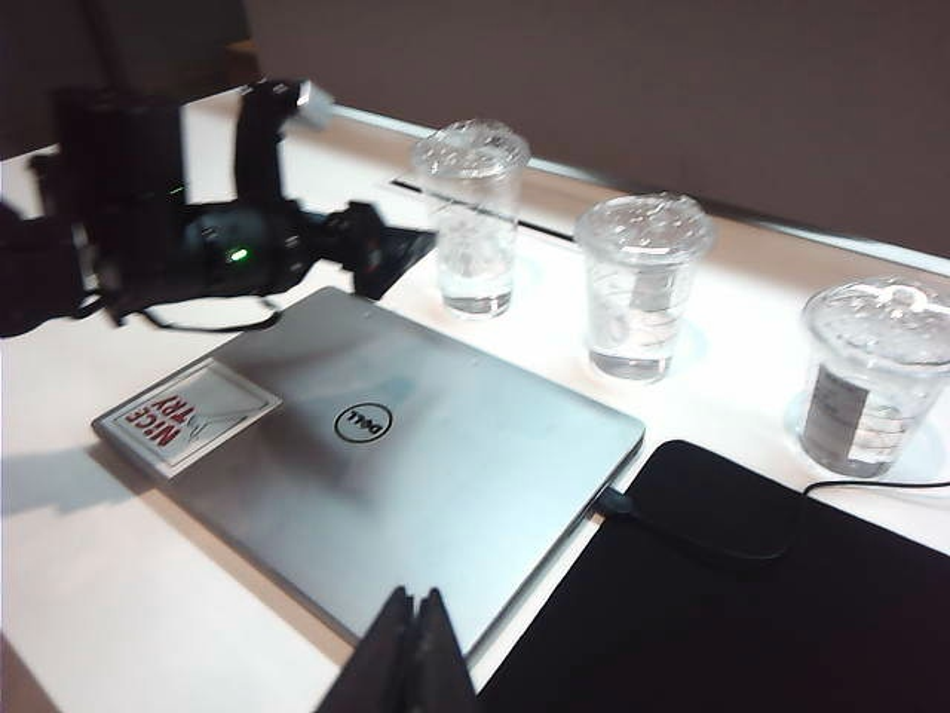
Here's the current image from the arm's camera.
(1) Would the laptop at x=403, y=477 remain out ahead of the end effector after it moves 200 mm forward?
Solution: yes
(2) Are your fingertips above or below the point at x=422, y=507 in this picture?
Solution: below
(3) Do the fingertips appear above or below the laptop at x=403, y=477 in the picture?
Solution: below
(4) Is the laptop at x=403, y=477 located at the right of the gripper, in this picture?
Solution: no
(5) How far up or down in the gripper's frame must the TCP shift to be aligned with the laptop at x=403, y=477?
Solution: down by 209 mm
